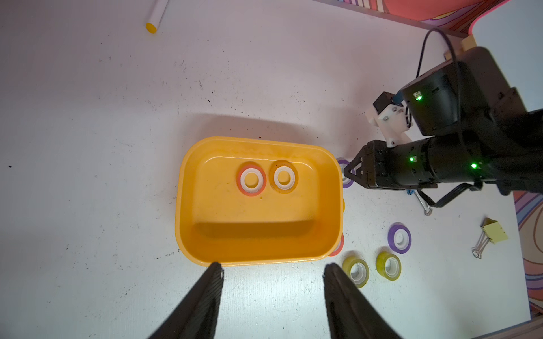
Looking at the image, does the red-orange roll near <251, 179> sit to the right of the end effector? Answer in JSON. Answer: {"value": false}
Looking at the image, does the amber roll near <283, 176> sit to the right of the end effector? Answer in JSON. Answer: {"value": true}
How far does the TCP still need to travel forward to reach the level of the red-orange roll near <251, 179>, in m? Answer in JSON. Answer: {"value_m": 0.227}
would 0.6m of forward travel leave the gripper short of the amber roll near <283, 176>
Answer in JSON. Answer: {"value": false}
